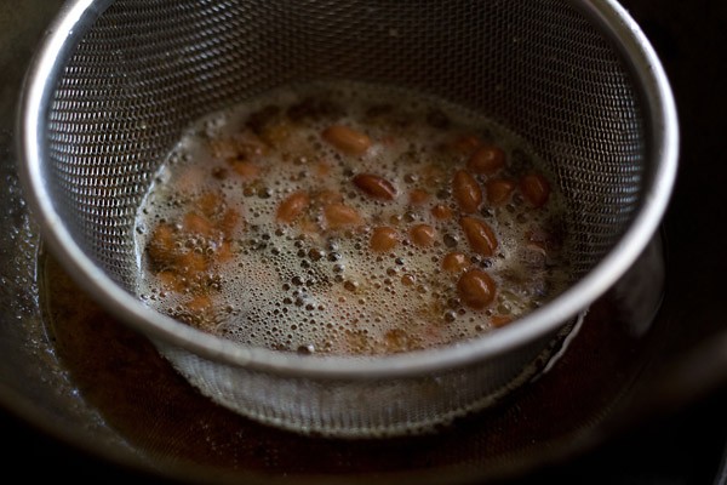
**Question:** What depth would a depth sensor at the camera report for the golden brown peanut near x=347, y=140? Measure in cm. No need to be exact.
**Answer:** 40 cm

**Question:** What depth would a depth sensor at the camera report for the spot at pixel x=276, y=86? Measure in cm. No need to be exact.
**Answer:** 41 cm

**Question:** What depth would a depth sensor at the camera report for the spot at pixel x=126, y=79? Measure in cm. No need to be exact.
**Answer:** 39 cm

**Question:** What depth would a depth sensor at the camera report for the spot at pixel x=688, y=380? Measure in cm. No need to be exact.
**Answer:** 30 cm

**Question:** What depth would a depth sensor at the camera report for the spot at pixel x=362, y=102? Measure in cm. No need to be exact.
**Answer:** 41 cm

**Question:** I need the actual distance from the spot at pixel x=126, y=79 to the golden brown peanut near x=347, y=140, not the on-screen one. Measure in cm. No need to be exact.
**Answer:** 7 cm

